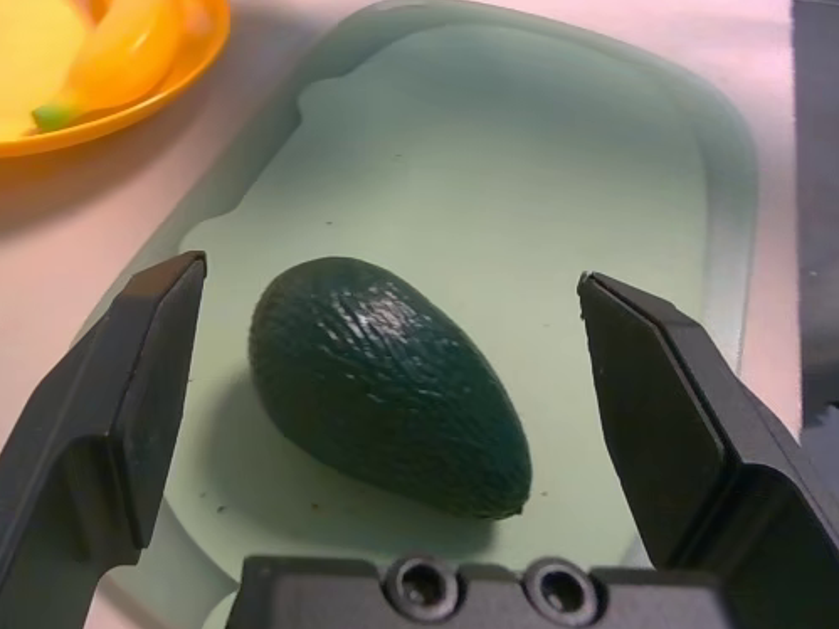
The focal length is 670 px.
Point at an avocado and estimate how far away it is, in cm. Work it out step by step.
Position in the image: (369, 375)
Edge pixels: (253, 316), (528, 454)
Span in pixels = sqrt((528 - 253)^2 + (454 - 316)^2) = 308 px
Physical span: about 8.1 cm
Depth = focal length * physical span / span in pixels = 670 * 8.1 / 308 = 17.6 cm
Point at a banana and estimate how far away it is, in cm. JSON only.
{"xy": [133, 42], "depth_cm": 29.3}
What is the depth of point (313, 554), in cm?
18.5
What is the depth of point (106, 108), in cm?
28.5
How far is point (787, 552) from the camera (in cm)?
7.4
